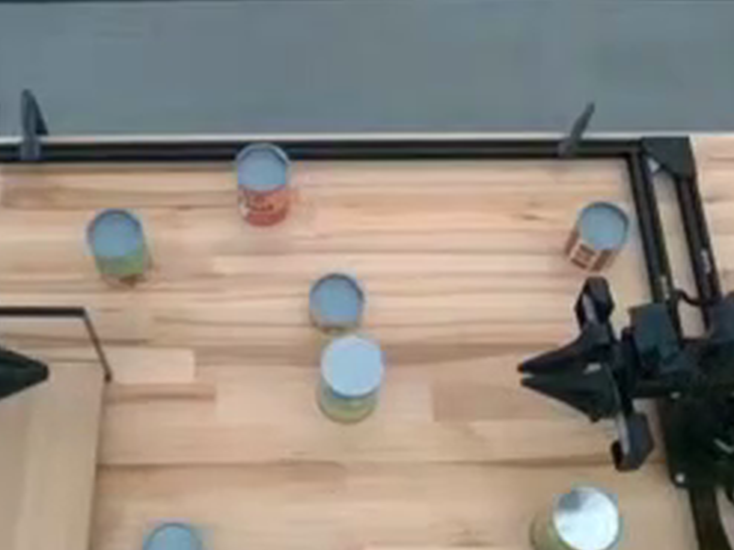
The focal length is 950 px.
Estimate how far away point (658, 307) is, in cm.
81.8
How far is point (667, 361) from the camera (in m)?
0.799
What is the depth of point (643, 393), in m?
0.861
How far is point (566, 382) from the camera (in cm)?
85.9
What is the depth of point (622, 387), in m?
0.850
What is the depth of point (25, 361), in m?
0.794
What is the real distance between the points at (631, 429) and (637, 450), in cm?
1.8
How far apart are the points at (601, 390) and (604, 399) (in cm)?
0.8
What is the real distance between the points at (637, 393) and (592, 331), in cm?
6.8
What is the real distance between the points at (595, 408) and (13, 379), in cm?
51.6
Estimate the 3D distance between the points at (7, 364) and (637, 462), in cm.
54.9
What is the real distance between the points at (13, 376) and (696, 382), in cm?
60.0
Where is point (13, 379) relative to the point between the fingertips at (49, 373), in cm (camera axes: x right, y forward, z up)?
-2.6, -1.3, -0.4
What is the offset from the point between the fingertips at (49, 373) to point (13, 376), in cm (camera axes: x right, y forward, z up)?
-2.6, -1.5, -0.1
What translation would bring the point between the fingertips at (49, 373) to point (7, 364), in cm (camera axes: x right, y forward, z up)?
-3.5, 0.0, 0.8
